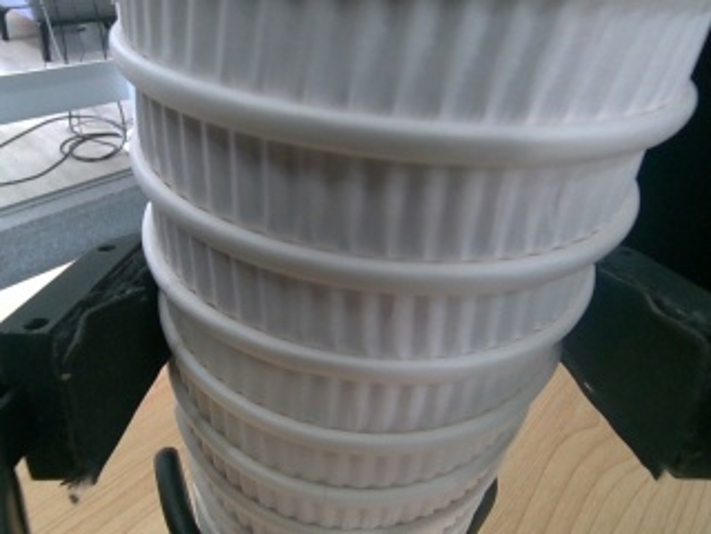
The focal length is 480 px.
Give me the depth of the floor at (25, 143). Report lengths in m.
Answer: about 1.875 m
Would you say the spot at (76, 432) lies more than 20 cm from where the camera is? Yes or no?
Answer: no
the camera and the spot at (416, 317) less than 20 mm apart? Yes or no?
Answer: no
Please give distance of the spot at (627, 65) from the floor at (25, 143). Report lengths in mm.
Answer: about 2335 mm
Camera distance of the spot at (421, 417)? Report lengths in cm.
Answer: about 6.1 cm
